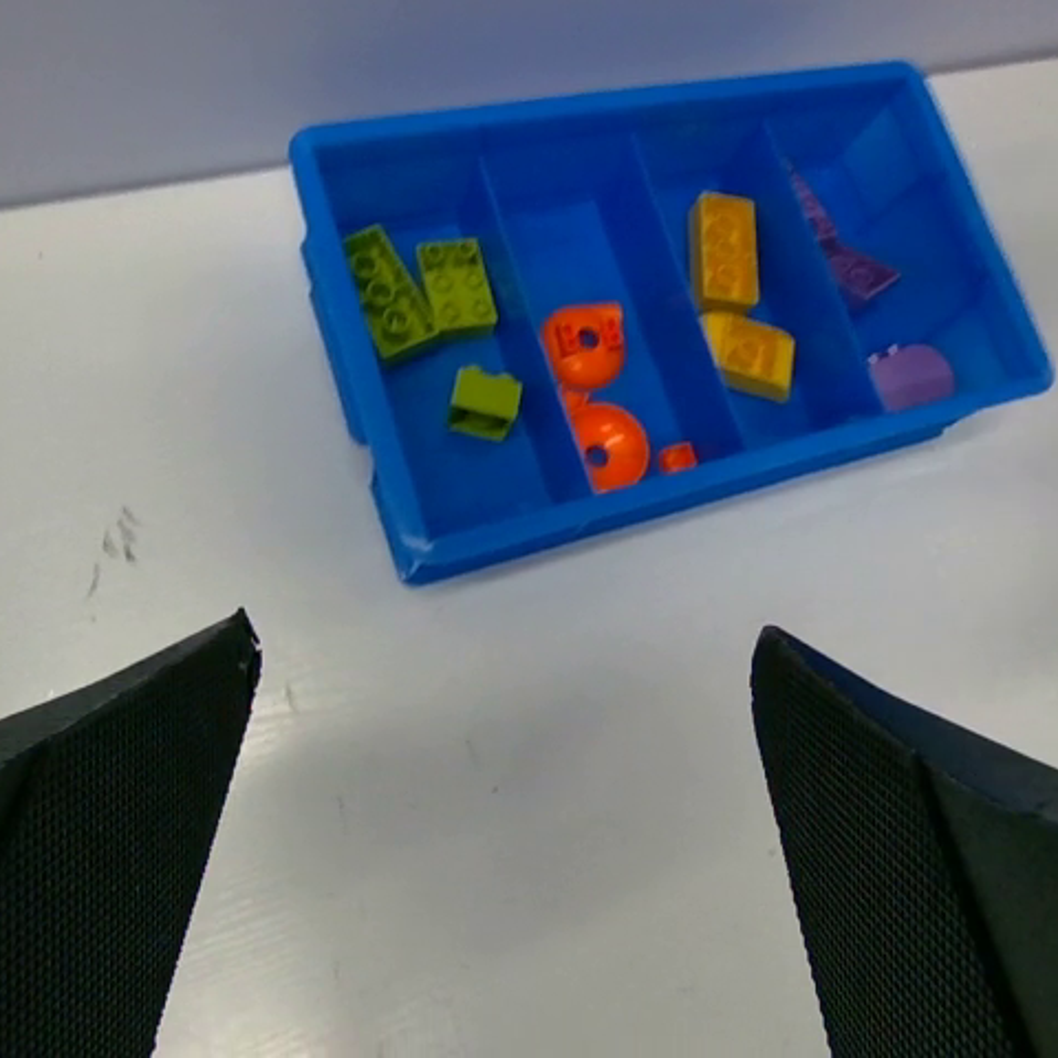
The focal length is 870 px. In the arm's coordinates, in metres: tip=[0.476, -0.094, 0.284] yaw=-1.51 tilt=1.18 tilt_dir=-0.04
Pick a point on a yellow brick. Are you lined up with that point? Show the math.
Yellow brick: at (724, 219)
Spot straight below the gripper: (387, 728)
Gap right in the image ~ 0.170 m
Gap up in the image ~ 0.284 m
Image right, in the arm's axes = (cos(yaw), sin(yaw)) = (cos(-1.51), sin(-1.51)) = (0.061, -0.998)
Image up, in the arm's axes = (-sin(yaw), cos(yaw)) = (0.998, 0.061)
Move = gap right * image right + gap up * image up = 0.170 * (0.061, -0.998) + 0.284 * (0.998, 0.061) = (0.294, -0.152) m
Target = tip + move = (0.476, -0.094) + (0.294, -0.152) = (0.770, -0.246) m
Length of the move = sqrt(0.294**2 + (-0.152)**2) = 0.331 m
Lined up (within 0.02 m)? 0.331 >= 0.02, so no
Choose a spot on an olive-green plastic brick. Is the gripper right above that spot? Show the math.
Olive-green plastic brick: at (395, 307)
Spot straight below the gripper: (387, 728)
Gap right in the image ~ -0.010 m
Gap up in the image ~ 0.200 m
Image right, in the arm's axes = (cos(yaw), sin(yaw)) = (cos(-1.51), sin(-1.51)) = (0.061, -0.998)
Image up, in the arm's axes = (-sin(yaw), cos(yaw)) = (0.998, 0.061)
Move = gap right * image right + gap up * image up = -0.010 * (0.061, -0.998) + 0.200 * (0.998, 0.061) = (0.199, 0.022) m
Target = tip + move = (0.476, -0.094) + (0.199, 0.022) = (0.675, -0.072) m
Length of the move = sqrt(0.199**2 + 0.022**2) = 0.200 m
Lined up (within 0.02 m)? 0.200 >= 0.02, so no
